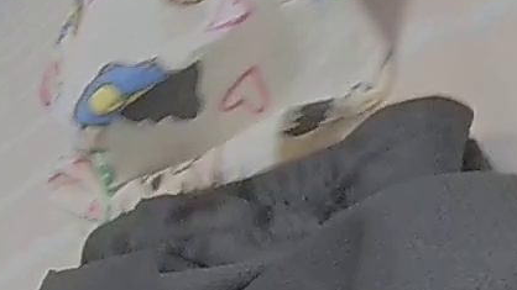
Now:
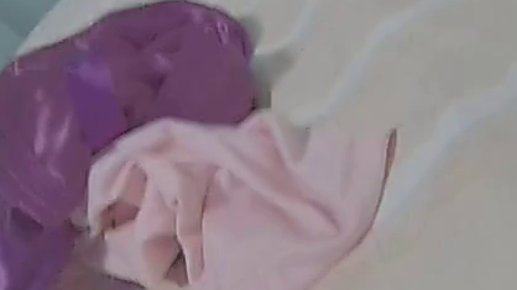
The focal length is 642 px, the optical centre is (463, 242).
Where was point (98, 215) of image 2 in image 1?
out of view
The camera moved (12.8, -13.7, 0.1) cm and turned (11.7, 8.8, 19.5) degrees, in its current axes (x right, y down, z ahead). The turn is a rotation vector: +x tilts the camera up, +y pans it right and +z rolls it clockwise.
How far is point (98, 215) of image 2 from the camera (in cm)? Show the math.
In image 1: out of view, so can't triangulate
Depth: about 24.6 cm
